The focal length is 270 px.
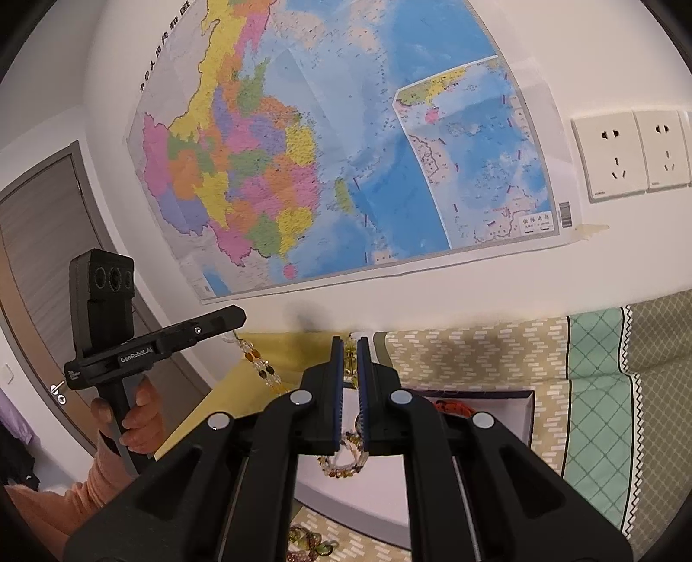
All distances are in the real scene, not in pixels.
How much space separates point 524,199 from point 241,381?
636 mm

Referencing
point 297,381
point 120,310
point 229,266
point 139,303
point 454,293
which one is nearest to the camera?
point 120,310

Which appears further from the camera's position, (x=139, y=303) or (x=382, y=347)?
(x=139, y=303)

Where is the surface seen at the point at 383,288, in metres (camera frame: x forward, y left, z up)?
(0.384, -0.052, -0.015)

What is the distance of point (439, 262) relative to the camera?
31.6cm

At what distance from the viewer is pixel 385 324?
0.418m

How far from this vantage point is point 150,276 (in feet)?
3.450

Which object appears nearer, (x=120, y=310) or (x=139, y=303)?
(x=120, y=310)

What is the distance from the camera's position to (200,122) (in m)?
0.368

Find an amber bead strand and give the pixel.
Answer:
(344, 461)

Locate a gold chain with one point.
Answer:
(349,352)

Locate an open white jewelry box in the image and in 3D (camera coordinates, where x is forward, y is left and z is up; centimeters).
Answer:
(372, 493), at (22.3, -2.7, -23.9)

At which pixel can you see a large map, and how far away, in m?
[346,151], 0.293 m

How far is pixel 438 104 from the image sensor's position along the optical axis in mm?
216

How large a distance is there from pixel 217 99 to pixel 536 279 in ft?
1.752

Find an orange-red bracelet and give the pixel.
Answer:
[450, 407]

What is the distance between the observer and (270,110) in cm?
30.1

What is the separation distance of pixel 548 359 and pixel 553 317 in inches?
2.28

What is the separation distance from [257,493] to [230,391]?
1.953 ft

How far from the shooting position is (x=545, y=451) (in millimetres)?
167

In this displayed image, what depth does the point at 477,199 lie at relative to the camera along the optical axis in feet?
0.828

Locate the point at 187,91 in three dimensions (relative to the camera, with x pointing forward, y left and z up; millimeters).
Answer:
(340, 303, 354)
